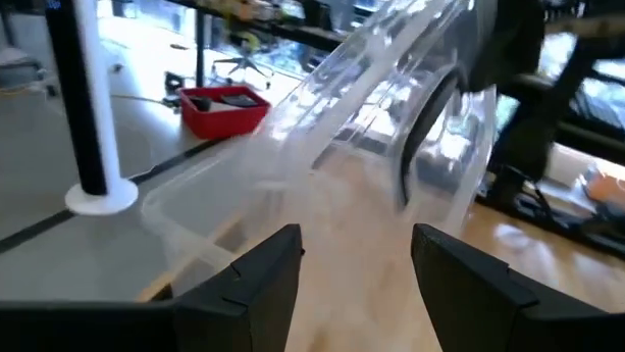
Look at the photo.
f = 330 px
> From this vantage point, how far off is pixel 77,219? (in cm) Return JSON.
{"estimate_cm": 129.1}
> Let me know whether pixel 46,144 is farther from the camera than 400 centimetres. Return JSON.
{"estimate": false}
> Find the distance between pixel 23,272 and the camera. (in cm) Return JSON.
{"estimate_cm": 106.5}
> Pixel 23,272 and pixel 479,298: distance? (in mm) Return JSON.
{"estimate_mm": 1422}
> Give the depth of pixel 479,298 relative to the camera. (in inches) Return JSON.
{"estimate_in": 2.6}
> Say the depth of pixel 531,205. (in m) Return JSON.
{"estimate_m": 0.672}
